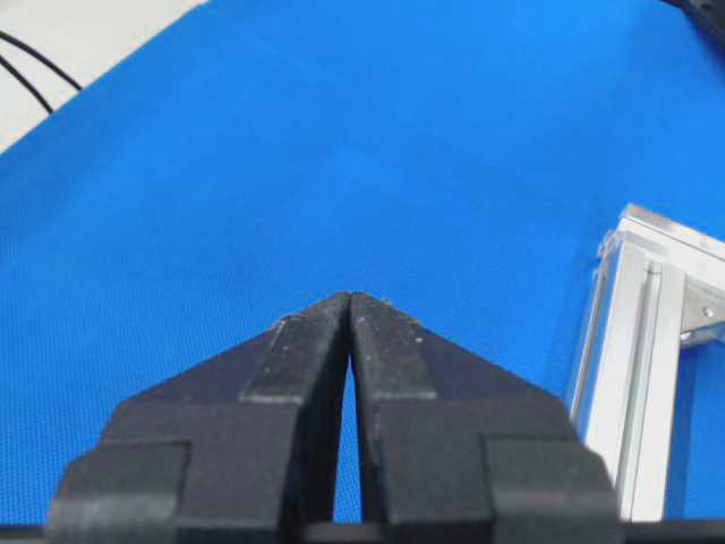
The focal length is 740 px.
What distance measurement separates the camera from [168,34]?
0.343m

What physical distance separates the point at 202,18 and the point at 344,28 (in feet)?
0.227

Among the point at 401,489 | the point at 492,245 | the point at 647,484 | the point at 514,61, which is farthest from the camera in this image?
the point at 514,61

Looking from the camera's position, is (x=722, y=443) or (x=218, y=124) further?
(x=218, y=124)

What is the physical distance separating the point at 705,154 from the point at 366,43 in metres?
0.173

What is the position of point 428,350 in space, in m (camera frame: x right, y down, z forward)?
(0.010, 0.010, 0.105)

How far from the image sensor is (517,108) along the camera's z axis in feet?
1.162

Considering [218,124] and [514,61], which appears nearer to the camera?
[218,124]

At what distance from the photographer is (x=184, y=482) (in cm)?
6.8

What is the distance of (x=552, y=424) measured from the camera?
0.077 metres

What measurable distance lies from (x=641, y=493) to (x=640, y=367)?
0.047m

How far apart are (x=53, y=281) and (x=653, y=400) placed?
21.4 cm

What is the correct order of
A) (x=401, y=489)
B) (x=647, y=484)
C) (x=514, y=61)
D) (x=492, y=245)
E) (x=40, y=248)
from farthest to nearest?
(x=514, y=61) > (x=492, y=245) > (x=40, y=248) > (x=647, y=484) > (x=401, y=489)

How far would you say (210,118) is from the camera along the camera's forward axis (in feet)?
1.052

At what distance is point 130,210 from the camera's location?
0.289m

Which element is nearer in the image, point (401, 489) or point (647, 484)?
point (401, 489)

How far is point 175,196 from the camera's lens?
0.973ft

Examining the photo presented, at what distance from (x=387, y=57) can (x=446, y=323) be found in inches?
5.83

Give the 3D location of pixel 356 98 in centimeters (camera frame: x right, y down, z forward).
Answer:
(-0.1, -8.5, 34.1)

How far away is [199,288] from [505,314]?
118 millimetres

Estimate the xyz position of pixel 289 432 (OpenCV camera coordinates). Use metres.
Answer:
(-0.007, 0.015, 0.075)

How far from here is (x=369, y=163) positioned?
12.71 inches

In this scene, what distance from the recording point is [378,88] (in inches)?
13.63
